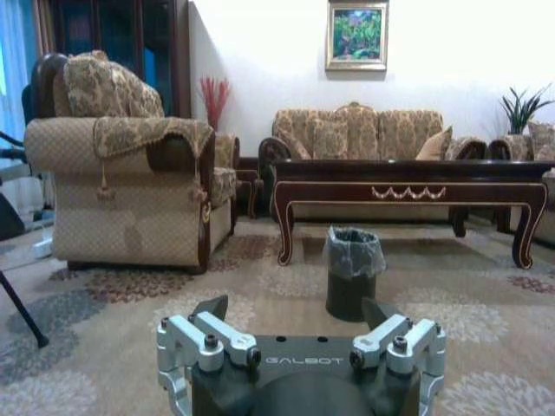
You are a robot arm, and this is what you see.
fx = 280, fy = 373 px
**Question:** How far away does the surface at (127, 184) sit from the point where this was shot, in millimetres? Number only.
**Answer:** 1597

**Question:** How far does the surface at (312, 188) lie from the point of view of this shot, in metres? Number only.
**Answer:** 1.747

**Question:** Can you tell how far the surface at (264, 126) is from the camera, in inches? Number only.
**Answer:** 146.8

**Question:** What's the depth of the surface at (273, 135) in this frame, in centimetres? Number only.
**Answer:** 343.5

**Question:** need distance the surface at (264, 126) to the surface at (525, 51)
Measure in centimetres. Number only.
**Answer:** 329.1

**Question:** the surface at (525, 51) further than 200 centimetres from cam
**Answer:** yes

